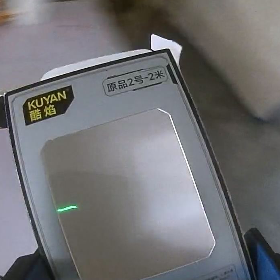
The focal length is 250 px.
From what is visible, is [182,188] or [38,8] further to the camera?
[38,8]

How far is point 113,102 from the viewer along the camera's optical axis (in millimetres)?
100

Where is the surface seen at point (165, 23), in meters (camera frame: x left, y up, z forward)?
(-0.177, 0.858, 1.671)

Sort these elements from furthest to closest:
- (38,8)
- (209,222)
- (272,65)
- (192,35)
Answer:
(192,35) → (272,65) → (38,8) → (209,222)

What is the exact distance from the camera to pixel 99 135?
9.7 centimetres

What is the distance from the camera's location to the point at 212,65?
4.865ft

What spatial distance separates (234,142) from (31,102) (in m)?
1.207

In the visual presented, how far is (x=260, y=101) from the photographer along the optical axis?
1289mm

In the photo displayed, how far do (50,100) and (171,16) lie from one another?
1.748m

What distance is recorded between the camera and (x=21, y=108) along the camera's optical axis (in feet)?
0.324

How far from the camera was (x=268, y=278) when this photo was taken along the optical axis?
0.243ft

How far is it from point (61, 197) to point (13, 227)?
0.699 ft

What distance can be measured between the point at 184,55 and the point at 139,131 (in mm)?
1518

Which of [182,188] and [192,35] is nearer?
[182,188]

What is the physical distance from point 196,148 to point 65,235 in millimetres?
61

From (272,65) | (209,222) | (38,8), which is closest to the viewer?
(209,222)

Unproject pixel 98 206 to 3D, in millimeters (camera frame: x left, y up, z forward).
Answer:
(16, -25, 90)

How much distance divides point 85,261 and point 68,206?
0.85 inches

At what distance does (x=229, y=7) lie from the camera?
1.229 m

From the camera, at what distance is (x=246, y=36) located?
1224 mm

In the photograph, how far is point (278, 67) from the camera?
1.141m

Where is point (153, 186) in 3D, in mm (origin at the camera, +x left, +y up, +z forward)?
(-5, -17, 92)

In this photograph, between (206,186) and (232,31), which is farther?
(232,31)
